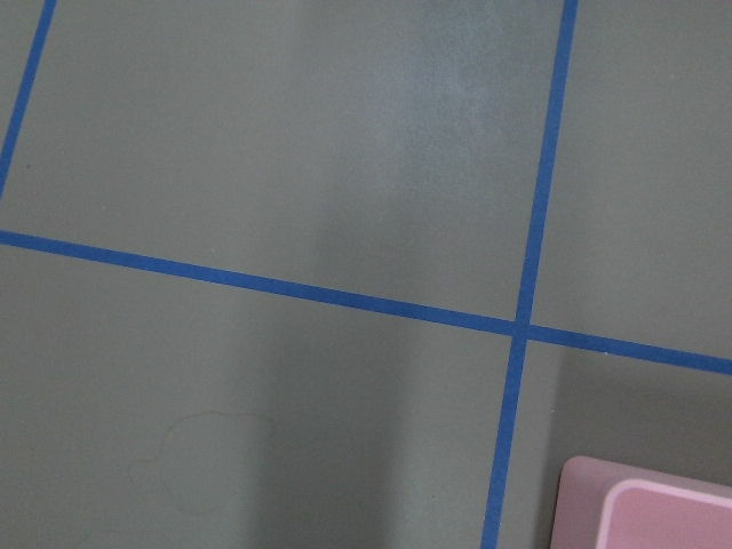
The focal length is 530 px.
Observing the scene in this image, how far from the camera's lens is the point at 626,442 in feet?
1.118

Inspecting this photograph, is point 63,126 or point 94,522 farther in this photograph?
point 63,126

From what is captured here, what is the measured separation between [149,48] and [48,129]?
0.099 meters

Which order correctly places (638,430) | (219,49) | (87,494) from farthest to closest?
(219,49)
(87,494)
(638,430)

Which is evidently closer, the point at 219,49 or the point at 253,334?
the point at 253,334

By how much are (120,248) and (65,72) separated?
0.150 m

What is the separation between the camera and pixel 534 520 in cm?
33.9

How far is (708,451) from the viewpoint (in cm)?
33.6

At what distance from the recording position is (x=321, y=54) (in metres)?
0.395

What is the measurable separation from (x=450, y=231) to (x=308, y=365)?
13.5cm

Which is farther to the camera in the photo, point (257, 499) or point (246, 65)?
point (246, 65)

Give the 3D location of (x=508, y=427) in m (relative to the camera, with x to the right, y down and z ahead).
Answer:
(0.093, 0.102, 0.348)

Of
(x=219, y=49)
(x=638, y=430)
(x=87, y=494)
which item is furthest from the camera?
(x=219, y=49)

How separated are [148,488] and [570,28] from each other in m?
0.441

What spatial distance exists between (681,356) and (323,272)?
0.801 feet

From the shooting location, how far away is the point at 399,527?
34.5 cm

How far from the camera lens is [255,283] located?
37.6 cm

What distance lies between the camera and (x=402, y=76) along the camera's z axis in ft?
1.270

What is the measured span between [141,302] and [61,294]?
2.43 inches

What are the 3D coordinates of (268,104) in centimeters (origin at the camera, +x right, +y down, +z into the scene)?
(-7.4, -12.5, 39.3)

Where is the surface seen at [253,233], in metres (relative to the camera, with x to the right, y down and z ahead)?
(-0.082, -0.028, 0.381)

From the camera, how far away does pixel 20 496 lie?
0.368 metres

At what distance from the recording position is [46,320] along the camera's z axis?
15.12 inches
